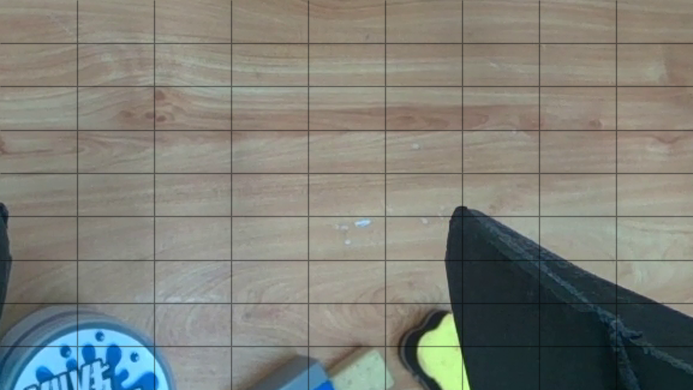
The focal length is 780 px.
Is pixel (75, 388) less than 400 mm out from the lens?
yes
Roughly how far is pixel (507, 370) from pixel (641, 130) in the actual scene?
434 mm
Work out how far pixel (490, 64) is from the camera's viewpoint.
465 mm
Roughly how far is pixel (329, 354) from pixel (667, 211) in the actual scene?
252 mm
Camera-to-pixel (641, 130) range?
521 mm
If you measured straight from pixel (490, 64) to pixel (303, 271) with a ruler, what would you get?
170 mm
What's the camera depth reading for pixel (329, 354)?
401 mm
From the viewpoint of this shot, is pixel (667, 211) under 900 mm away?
yes
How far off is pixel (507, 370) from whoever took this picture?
123 mm
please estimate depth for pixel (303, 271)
397 mm
